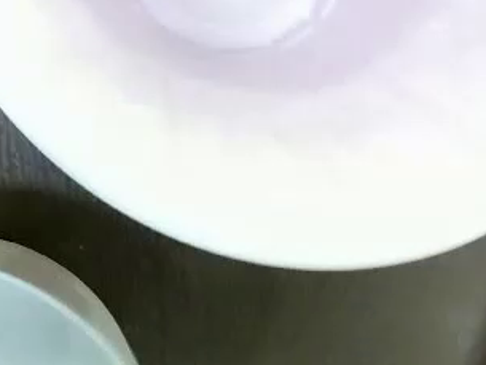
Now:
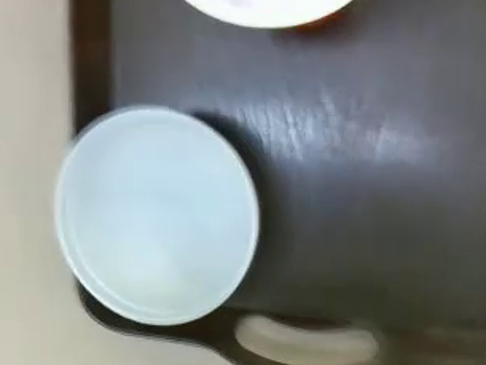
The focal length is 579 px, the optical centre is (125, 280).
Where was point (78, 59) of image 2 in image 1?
out of view
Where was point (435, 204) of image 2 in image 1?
[394, 335]
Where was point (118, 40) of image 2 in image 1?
out of view
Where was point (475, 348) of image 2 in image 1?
out of view
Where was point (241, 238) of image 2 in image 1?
out of view
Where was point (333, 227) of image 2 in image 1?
out of view
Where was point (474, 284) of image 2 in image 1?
out of view
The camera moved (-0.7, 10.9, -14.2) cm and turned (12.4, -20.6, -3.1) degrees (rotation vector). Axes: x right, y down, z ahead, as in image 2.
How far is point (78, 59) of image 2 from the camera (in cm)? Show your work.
Match in image 1: out of view, so can't triangulate
Depth ≈ 32.3 cm
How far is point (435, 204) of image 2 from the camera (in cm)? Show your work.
Match in image 1: (394, 335)
Lens distortion: too large to triangulate
Depth ≈ 28.8 cm
